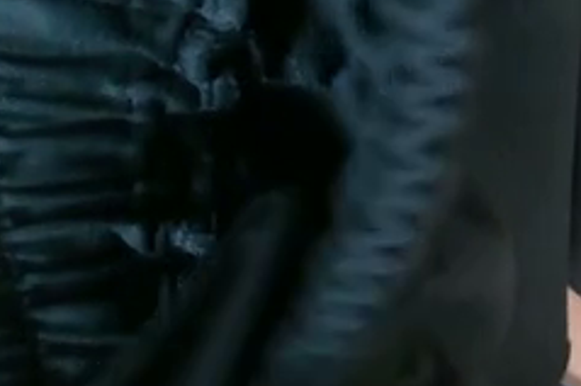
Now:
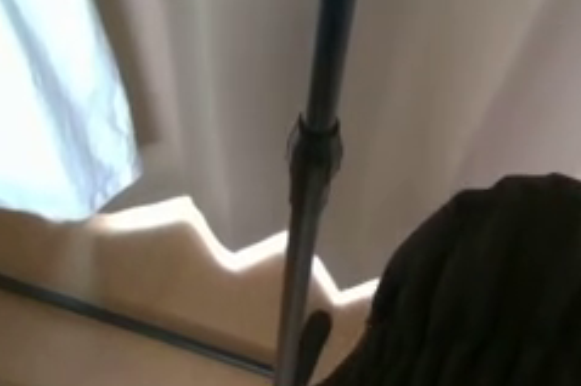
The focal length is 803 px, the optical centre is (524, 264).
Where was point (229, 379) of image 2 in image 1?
out of view
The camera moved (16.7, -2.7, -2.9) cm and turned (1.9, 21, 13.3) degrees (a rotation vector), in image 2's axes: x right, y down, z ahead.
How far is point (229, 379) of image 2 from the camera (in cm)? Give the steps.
In image 1: out of view, so can't triangulate
Estimated depth ~ 123.8 cm
